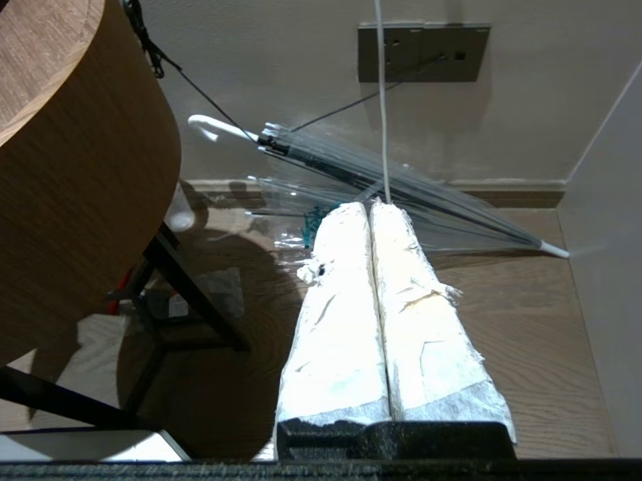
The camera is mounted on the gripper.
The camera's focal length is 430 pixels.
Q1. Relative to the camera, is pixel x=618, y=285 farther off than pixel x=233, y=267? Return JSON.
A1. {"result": false}

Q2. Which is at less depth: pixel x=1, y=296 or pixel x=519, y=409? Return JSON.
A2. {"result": "pixel x=1, y=296"}

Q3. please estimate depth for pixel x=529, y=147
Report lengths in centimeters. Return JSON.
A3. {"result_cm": 75.1}

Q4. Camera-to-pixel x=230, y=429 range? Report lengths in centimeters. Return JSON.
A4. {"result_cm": 71.6}

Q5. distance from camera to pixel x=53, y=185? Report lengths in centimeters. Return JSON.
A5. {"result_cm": 27.2}

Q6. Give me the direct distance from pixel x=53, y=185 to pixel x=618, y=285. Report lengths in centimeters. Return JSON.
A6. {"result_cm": 71.6}

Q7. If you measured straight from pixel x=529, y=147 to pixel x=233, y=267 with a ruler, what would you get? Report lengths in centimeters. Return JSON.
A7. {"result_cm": 59.5}

